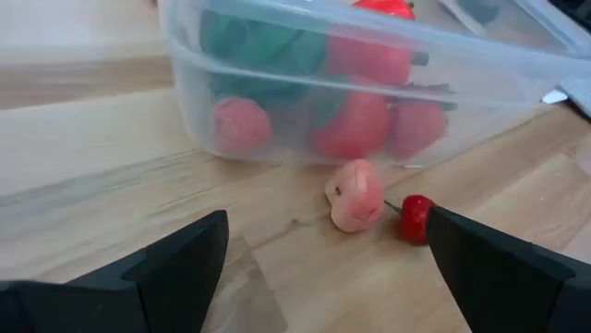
The distance separating the tiny red berry seen at (416, 217) from the fingertips is 0.050m.
